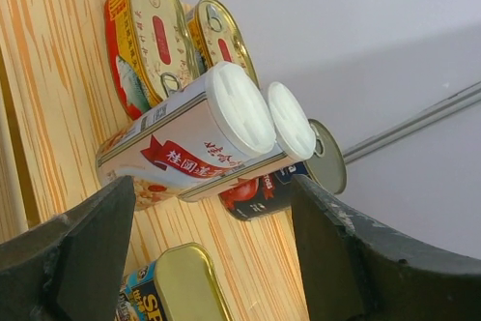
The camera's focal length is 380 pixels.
axial distance tip to the blue-sided tin seen at (259, 197): 0.10 m
the can seen at (175, 319) camera distance: 0.21 m
sideways alignment to the can seen at (175, 319): left 0.02 m
the blue-sided tin seen at (259, 197) L-R distance from jaws: right 0.04 m
